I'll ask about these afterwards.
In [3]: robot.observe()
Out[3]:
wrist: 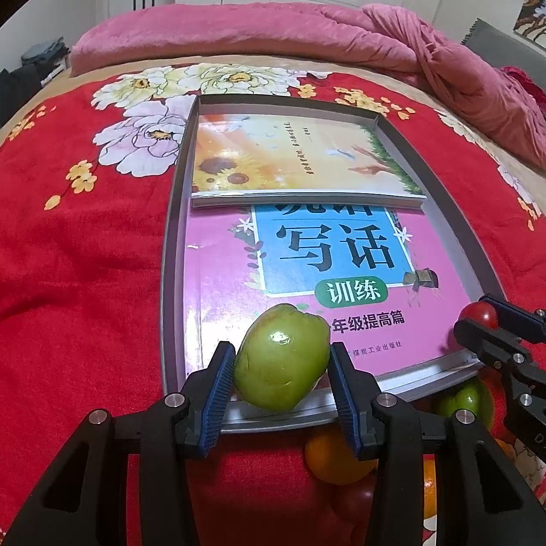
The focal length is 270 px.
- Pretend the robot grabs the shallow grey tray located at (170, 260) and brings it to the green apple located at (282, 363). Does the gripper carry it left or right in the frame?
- right
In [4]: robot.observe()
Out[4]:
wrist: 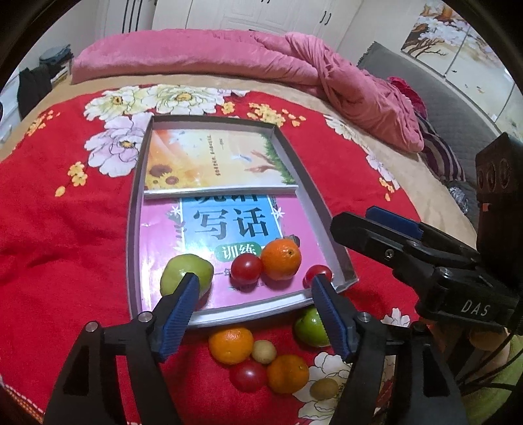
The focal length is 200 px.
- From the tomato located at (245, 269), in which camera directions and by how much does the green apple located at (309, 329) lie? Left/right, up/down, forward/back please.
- 6.0 centimeters right, 6.0 centimeters down, 1.1 centimeters back
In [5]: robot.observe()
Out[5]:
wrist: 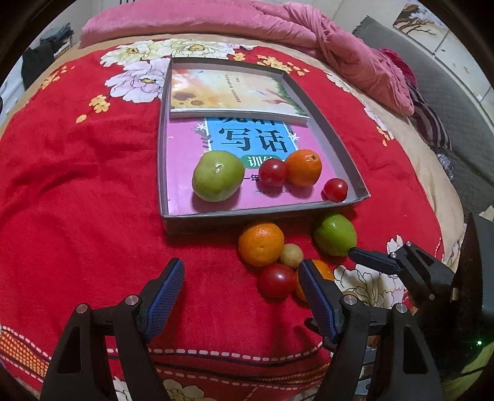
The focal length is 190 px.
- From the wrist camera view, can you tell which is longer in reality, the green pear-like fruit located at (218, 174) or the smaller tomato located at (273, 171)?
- the green pear-like fruit
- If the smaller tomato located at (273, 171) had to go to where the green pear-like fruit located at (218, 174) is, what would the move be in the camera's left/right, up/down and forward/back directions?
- 4.8 centimeters left, 1.0 centimeters down, 3.5 centimeters back
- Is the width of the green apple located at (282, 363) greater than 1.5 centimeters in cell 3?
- yes
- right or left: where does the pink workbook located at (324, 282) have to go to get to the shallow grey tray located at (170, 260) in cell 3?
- left
